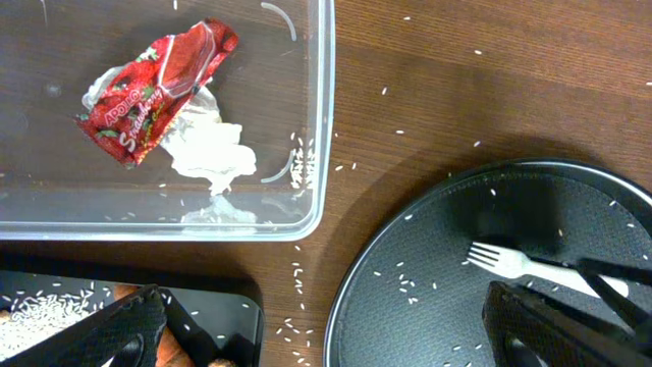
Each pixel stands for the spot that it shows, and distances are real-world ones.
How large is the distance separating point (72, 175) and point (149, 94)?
10.8 centimetres

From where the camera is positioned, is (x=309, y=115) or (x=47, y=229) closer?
(x=47, y=229)

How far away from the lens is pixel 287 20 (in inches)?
10.39

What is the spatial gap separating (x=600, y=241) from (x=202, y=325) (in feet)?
1.246

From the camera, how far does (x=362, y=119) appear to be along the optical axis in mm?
282

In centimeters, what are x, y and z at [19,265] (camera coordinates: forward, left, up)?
(28.3, 26.5, -7.0)

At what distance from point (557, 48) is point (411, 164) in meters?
0.161

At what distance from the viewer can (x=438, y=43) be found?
27.6 cm

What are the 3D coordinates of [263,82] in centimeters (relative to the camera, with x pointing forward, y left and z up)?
(27.0, 5.2, 8.4)

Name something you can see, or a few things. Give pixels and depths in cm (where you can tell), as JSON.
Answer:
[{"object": "red snack wrapper", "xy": [153, 87], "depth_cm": 24.0}, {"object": "clear tub", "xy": [317, 121]}, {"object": "crumpled white napkin", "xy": [213, 153], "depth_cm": 26.0}]

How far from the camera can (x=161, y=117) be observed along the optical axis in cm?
24.2

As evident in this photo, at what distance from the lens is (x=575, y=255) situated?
308mm

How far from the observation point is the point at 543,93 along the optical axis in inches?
11.32

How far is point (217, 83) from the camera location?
26.8cm

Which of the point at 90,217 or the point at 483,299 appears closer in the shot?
the point at 90,217

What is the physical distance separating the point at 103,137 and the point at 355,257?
221 mm

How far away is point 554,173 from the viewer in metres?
0.294

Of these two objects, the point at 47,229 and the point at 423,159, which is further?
the point at 423,159
